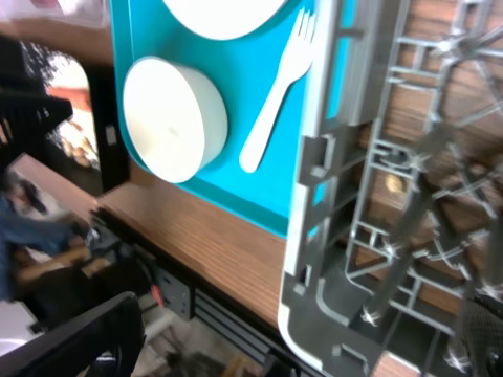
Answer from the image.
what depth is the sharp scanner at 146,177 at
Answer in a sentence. No sharp scanner in view, so I can't say.
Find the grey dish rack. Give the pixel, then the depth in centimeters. 327,209, 23.3 cm
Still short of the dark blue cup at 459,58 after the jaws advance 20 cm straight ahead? I can't tell, because I don't see any dark blue cup.
